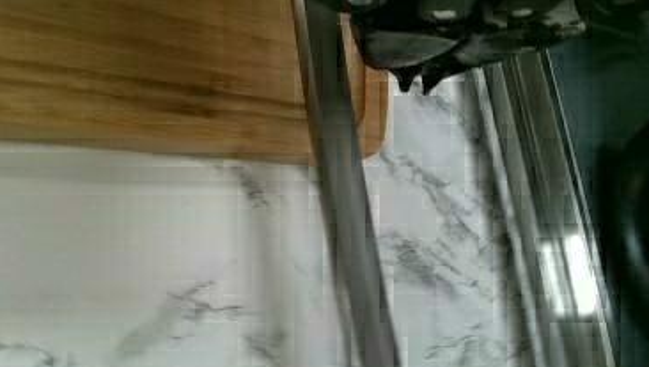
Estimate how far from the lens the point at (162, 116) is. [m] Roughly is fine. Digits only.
0.22
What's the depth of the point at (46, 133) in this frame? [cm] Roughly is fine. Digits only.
20
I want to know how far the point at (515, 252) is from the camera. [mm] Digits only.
333
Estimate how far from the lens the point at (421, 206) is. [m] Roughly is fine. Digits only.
0.31
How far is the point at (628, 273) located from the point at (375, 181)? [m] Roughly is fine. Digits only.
0.16
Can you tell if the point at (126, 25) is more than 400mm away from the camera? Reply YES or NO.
NO
